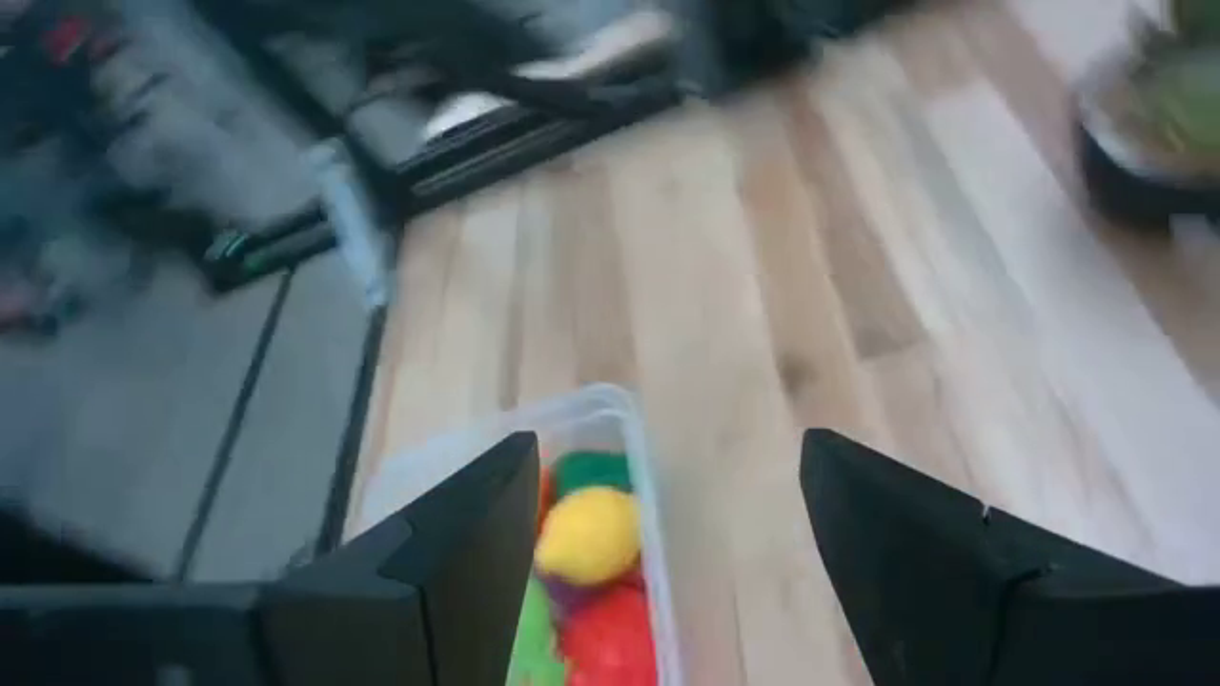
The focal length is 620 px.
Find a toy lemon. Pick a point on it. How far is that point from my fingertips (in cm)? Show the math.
Where the fingertips would meet: at (672, 453), depth ≈ 10.9 cm
Toy lemon: at (586, 551), depth ≈ 27.4 cm
Forward = object depth − fingertip depth = 27.4 − 10.9 = 16.5 cm
Right of the fingertips ≈ -2.2 cm
Down from the fingertips ≈ 7.2 cm
Distance = √(forward² + right² + down²) = √(16.5² + (-2.2)² + 7.2²) = 18.1 cm
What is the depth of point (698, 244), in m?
0.429
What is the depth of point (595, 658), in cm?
26.5
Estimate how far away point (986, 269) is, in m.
0.329
